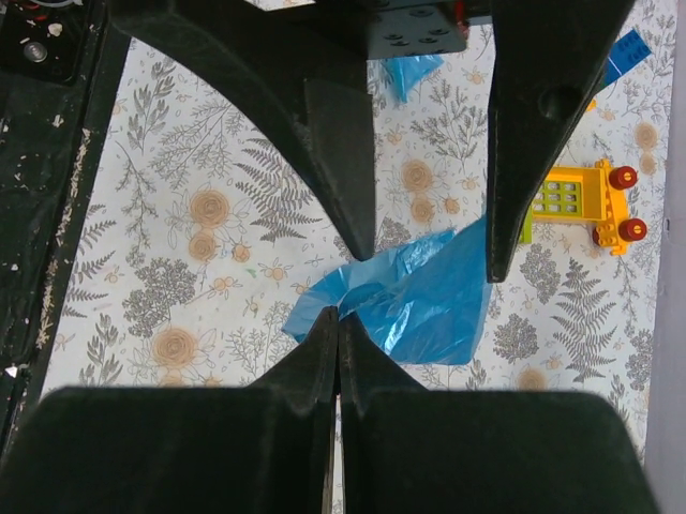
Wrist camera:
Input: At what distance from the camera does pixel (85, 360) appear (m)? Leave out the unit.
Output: 0.402
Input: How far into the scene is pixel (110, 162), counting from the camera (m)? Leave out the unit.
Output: 0.423
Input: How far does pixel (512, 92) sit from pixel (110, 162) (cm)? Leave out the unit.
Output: 43.4
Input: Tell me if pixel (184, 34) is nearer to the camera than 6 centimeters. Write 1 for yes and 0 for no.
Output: 0
